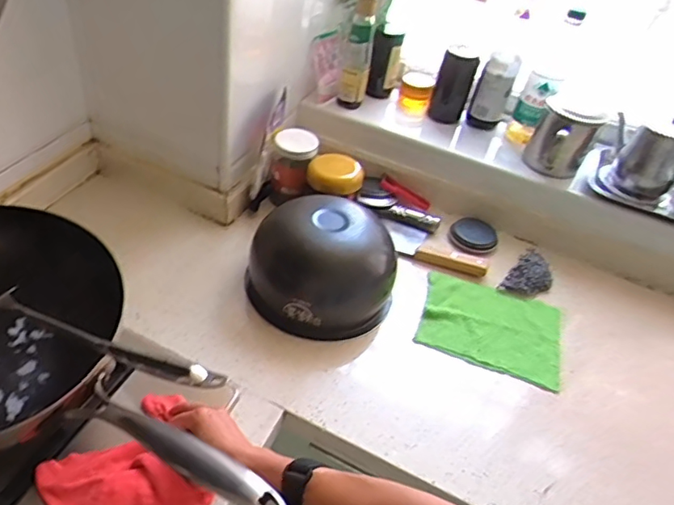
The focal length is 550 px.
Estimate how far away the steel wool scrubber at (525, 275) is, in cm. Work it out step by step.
Edges: (535, 248), (503, 290)
Actual size ≈ 8.5 cm
Size in pixels = √((535 − 503)² + (290 − 248)²) = 53 px
Depth = focal length × actual size / size in pixels = 550 × 8.5 / 53 = 88.2 cm
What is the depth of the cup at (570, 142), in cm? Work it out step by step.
Edges: (581, 98), (545, 176)
Actual size ≈ 14.6 cm
Size in pixels = √((581 − 545)² + (176 − 98)²) = 86 px
Depth = focal length × actual size / size in pixels = 550 × 14.6 / 86 = 93.4 cm
